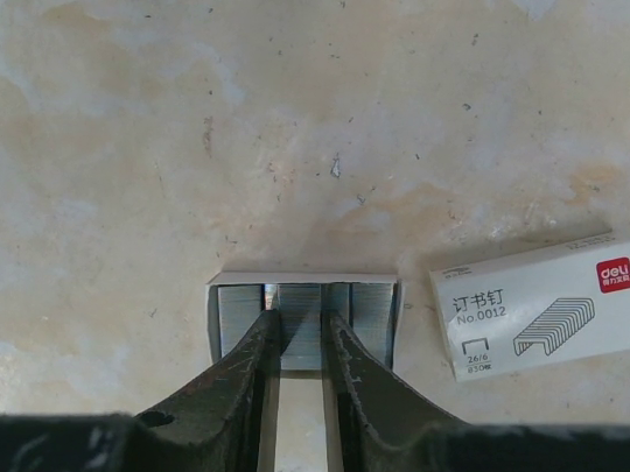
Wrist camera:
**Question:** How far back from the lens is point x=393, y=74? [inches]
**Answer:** 5.6

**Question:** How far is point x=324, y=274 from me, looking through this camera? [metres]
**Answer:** 0.155

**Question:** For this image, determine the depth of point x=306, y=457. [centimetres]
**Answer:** 16.9

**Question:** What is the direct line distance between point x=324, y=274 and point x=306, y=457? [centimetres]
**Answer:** 6.6

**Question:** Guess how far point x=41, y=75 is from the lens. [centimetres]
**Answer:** 15.1

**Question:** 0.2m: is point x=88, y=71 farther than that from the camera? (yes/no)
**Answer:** No.

